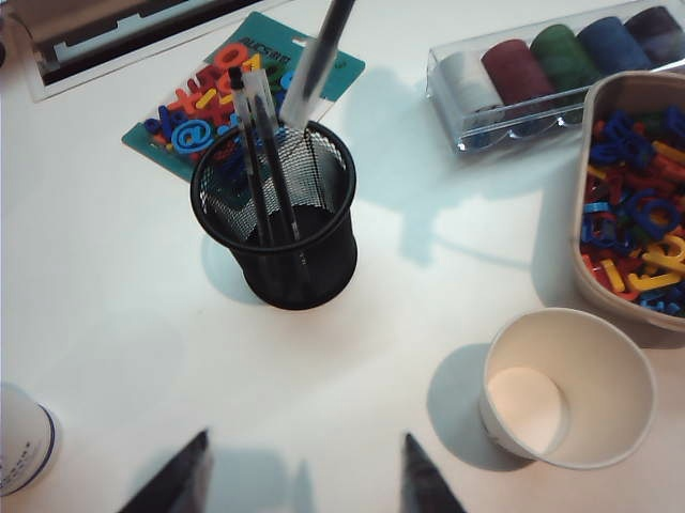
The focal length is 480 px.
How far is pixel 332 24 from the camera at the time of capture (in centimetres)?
19.4

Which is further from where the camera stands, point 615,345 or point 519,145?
point 519,145

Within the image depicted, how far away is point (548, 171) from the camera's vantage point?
0.371 metres

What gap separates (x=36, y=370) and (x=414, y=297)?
0.850ft

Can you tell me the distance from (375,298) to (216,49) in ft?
0.936

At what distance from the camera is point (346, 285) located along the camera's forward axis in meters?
0.339

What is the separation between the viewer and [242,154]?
29.5cm

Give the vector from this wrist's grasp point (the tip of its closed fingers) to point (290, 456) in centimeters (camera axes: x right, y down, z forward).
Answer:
(-2.8, 8.2, 19.9)

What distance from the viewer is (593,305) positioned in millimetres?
316

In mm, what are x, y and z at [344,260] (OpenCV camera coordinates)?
(-5, 2, 333)

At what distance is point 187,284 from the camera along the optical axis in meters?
0.348

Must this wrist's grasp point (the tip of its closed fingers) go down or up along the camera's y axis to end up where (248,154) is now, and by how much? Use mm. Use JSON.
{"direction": "up", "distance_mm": 98}

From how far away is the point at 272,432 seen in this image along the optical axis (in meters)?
0.301

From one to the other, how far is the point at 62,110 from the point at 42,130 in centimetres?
2.5

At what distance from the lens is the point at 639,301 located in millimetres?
310

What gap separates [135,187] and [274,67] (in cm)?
15.5

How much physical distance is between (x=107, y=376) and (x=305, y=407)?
13.4 centimetres

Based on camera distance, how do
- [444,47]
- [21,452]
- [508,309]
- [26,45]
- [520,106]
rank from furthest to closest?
[26,45]
[444,47]
[520,106]
[508,309]
[21,452]

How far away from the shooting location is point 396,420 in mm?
299

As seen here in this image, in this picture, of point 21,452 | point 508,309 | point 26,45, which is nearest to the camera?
point 21,452

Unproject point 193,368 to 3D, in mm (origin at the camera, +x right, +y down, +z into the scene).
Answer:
(-105, 73, 321)

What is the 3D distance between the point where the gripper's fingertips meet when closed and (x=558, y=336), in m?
0.197

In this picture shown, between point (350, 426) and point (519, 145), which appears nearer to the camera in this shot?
point (350, 426)

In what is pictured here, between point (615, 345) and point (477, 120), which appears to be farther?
point (477, 120)

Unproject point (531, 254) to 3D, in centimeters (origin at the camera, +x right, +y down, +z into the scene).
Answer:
(12.6, -0.2, 34.2)

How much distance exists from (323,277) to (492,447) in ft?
0.482

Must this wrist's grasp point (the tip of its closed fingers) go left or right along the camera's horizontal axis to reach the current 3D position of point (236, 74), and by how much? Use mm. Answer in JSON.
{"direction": "left", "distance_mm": 53}
